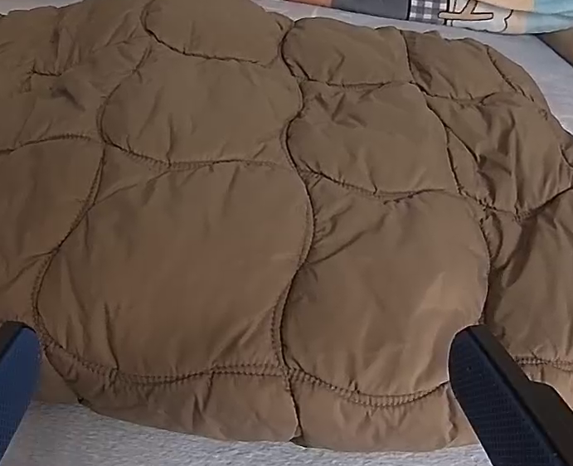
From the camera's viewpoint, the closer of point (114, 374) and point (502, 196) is point (114, 374).
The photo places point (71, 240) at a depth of 19.8 cm.
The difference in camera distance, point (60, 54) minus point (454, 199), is 5.1 cm.
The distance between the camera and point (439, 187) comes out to 25.5 cm.
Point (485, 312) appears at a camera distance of 22.6 cm.
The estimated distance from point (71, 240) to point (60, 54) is 17.5 cm.
